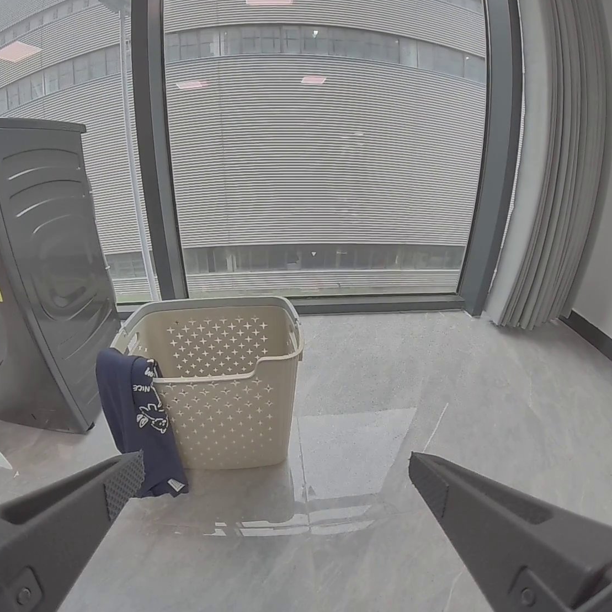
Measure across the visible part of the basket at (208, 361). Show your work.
Actual size ≈ 41.1 cm
Endpoints: (205, 299), (214, 468)
Size in pixels = √((214 − 205)² + (468 − 299)²) = 169 px
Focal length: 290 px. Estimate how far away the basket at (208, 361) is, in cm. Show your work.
Depth = focal length × actual size / size in pixels = 290 × 41.1 / 169 = 70.5 cm
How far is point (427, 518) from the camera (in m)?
0.499
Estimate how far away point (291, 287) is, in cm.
137.8
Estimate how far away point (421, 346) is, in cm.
108.2
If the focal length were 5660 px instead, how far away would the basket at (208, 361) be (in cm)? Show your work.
Depth = focal length × actual size / size in pixels = 5660 × 41.1 / 169 = 1376.5 cm
